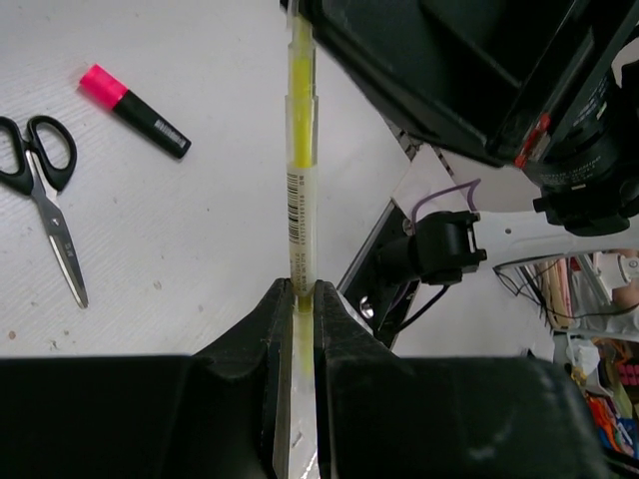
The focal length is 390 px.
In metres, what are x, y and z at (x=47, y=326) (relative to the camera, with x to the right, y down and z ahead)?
(-0.206, 0.061, 0.290)

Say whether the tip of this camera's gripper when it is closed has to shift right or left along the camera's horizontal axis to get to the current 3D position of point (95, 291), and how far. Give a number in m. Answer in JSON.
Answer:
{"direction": "left", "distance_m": 0.180}

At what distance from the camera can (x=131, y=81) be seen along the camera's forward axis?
0.378m

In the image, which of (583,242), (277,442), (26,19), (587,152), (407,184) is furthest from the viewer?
(407,184)

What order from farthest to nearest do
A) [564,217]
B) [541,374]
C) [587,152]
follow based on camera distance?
[564,217] → [587,152] → [541,374]

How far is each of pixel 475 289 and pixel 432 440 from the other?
77.7cm

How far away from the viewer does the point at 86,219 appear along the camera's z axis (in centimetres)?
32.4

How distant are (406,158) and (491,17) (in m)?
0.578

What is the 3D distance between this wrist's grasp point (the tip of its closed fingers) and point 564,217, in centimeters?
18.8

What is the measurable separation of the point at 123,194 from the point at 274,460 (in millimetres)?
333

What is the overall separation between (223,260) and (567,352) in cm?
339.5

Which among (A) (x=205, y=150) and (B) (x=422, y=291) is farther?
(B) (x=422, y=291)

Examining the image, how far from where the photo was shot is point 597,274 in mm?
1272

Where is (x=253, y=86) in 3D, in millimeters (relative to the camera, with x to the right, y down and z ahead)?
(-86, -197, 483)

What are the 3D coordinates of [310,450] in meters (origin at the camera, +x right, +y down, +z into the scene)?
(-0.013, 0.221, 0.418)

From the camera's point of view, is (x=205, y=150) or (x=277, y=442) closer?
(x=277, y=442)

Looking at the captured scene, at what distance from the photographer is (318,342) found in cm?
8.7

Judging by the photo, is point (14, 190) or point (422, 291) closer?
point (14, 190)

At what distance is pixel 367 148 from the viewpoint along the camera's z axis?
618 mm

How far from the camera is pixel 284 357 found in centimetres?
8.9

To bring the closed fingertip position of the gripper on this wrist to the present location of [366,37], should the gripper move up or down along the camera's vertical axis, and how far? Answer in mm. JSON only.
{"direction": "up", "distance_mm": 73}

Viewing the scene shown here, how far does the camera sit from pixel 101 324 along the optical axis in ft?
1.033

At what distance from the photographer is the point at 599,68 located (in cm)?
13.7

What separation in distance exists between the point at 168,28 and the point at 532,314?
91.5 cm

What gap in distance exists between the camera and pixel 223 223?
41.2cm

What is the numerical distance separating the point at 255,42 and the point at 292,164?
455 millimetres

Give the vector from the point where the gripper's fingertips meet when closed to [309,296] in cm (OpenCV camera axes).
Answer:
(0.1, 0.2, -1.1)
